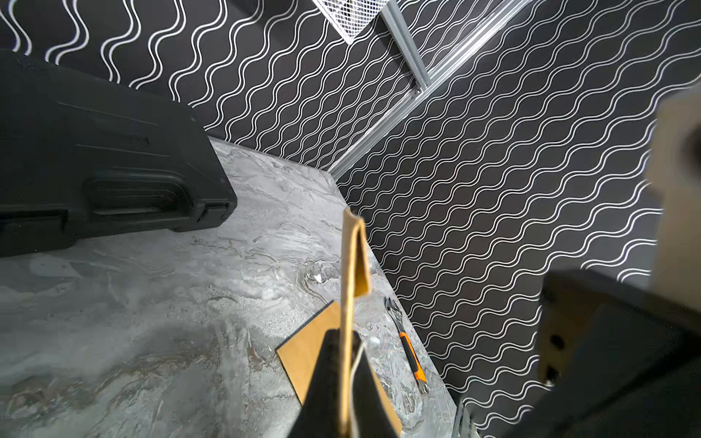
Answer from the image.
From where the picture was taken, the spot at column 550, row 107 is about 0.59 meters away.
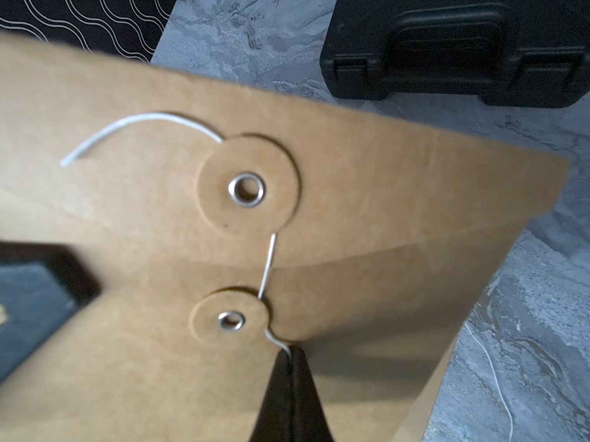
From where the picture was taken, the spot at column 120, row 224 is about 0.06 meters away.
